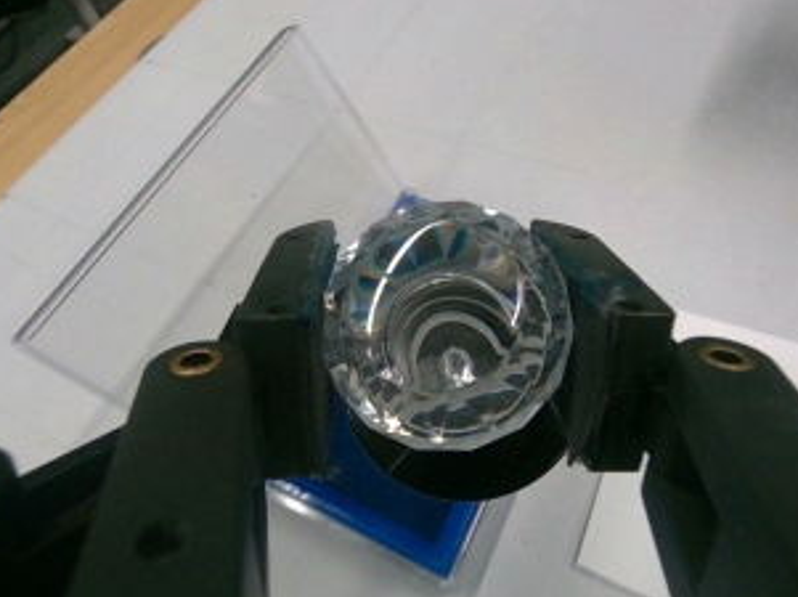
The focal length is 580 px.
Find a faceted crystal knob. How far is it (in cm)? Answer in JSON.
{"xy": [446, 314], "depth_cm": 9.8}
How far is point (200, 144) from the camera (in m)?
0.180
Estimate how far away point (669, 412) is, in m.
0.080
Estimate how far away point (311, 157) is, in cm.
21.8
